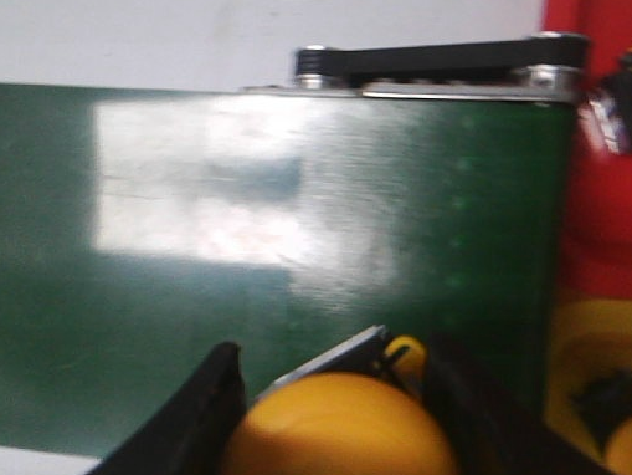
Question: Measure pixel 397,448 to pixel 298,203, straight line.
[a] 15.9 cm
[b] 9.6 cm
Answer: a

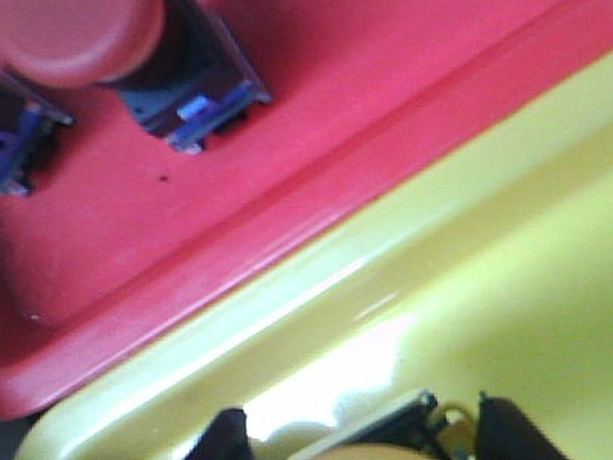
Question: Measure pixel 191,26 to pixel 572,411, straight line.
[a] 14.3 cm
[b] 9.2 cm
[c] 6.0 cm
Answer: a

